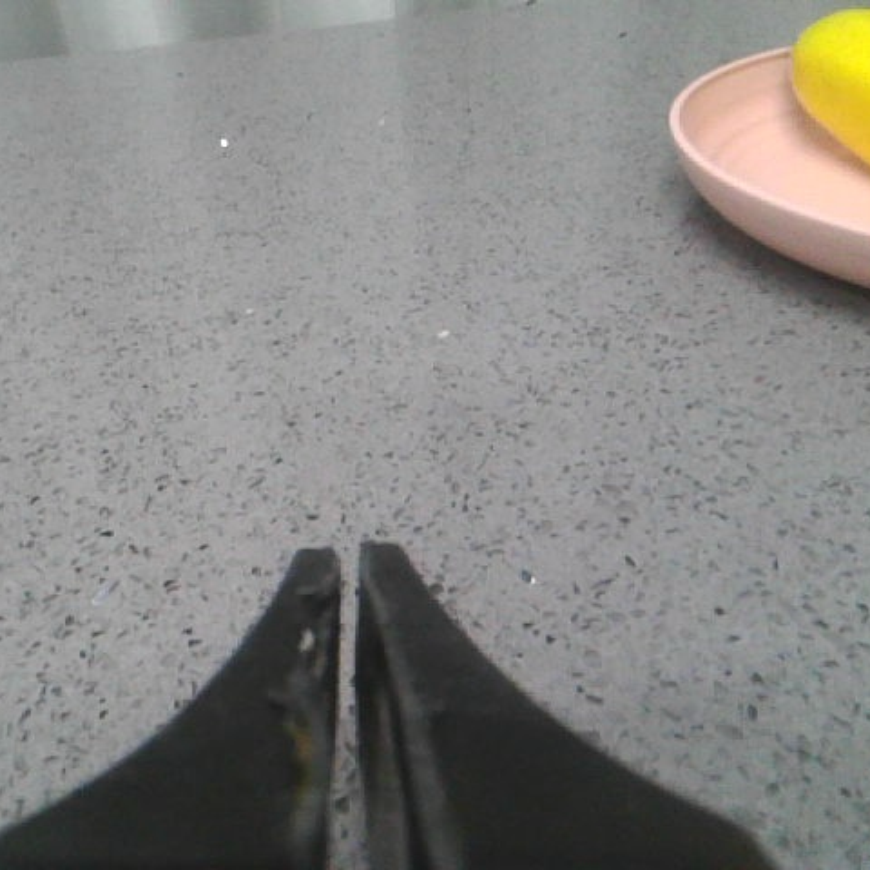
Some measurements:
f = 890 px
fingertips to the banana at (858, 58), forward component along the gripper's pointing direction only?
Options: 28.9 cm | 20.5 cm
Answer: 20.5 cm
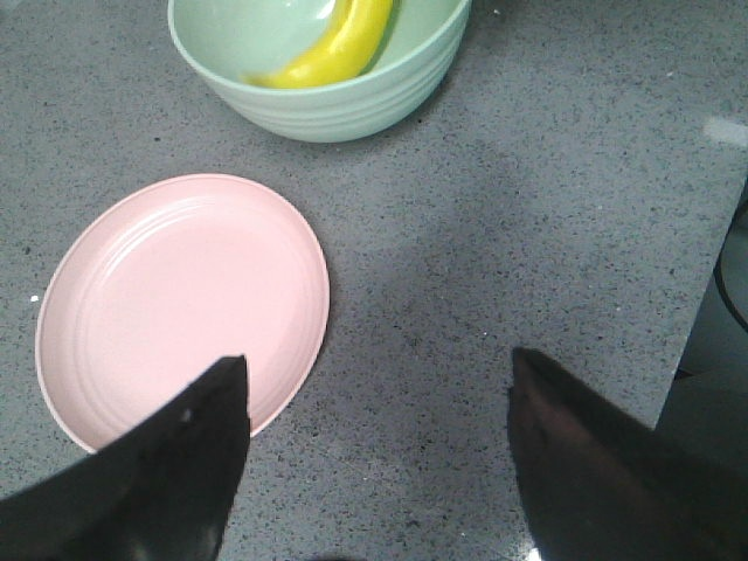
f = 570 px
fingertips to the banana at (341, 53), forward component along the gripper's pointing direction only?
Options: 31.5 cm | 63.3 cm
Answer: 31.5 cm
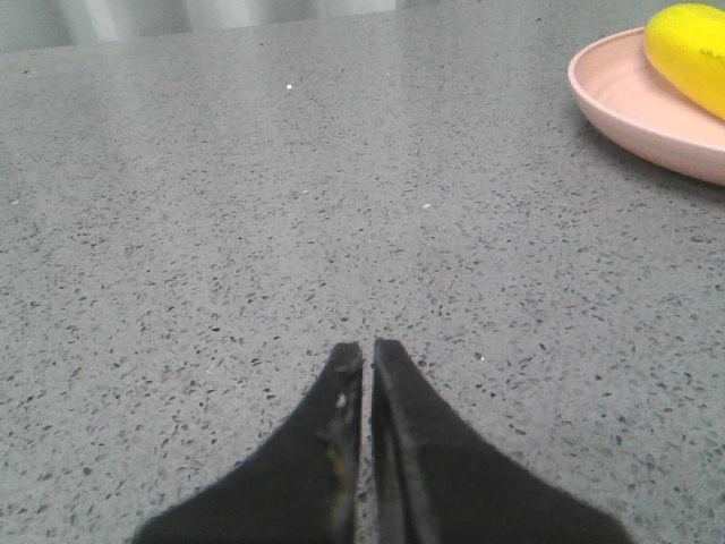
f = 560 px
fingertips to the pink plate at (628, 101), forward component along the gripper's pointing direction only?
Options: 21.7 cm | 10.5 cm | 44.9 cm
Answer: 21.7 cm
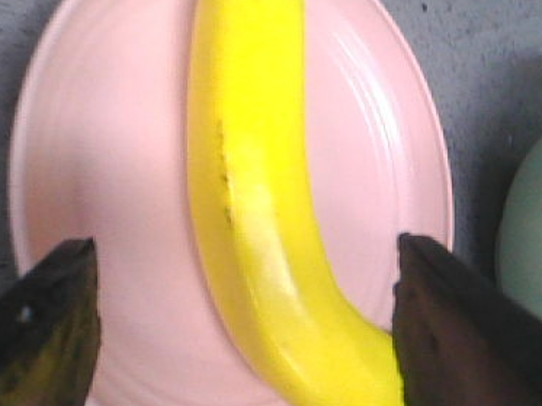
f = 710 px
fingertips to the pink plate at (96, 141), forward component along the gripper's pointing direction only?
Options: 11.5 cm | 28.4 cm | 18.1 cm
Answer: 11.5 cm
